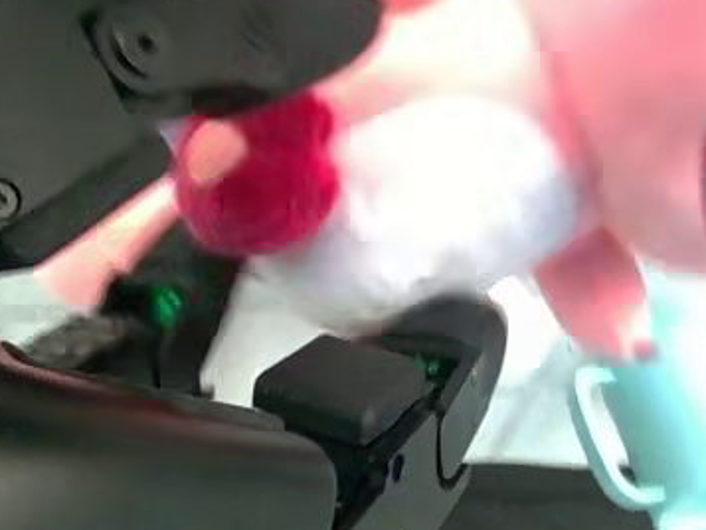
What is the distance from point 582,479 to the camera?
2.924 feet

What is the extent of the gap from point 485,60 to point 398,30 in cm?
1.8

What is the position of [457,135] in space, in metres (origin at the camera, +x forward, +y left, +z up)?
(0.147, -0.020, 0.024)

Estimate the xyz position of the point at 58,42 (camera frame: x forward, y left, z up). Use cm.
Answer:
(8.2, 3.1, 2.3)

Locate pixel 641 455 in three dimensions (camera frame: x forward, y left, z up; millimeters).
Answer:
(359, -134, -89)

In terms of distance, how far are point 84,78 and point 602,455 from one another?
324mm

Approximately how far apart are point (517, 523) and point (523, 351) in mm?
487

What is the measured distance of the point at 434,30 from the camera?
0.466 feet

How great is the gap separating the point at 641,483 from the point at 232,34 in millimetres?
327

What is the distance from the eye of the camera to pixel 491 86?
148mm

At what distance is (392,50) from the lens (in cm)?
14.0

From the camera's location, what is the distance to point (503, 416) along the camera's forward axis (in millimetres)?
477

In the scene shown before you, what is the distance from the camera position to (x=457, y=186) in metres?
0.148

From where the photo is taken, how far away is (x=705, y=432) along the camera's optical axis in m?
0.345

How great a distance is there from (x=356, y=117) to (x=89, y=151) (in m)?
0.067

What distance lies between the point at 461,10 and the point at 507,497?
2.583 ft

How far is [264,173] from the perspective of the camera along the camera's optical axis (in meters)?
0.126

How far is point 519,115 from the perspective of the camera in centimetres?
14.9
